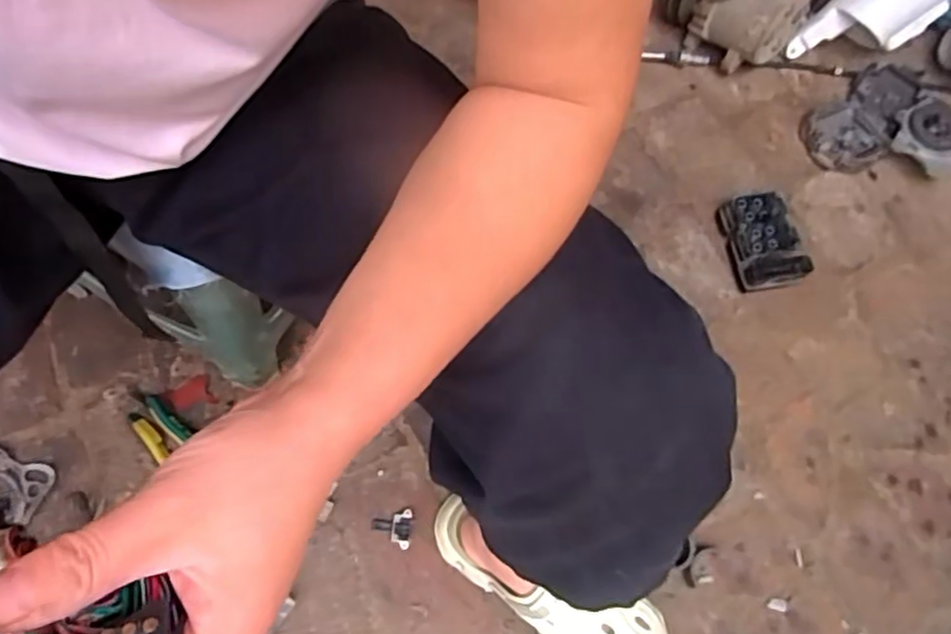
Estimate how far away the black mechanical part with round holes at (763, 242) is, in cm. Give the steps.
Opposite edges: (748, 194), (779, 288)
True span ≈ 12.4 cm
Span in the image = √((779 − 748)² + (288 − 194)²) = 99 px
Focal length ≈ 690 px
Depth = focal length × true span / span in the image = 690 × 12.4 / 99 = 86.4 cm
